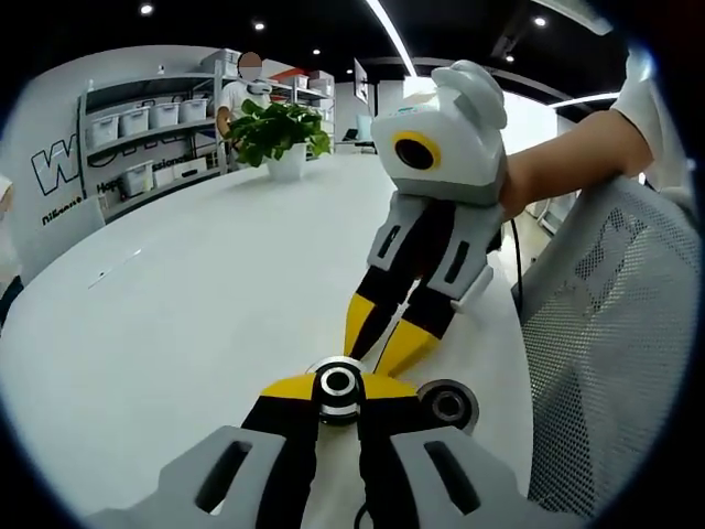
camera depth of pixel (338, 87) ... 424.4 centimeters.
camera depth of pixel (441, 335) ... 11.8 centimeters.
distant one of pixel (192, 241), pixel (299, 99) ... Pixel (299, 99).
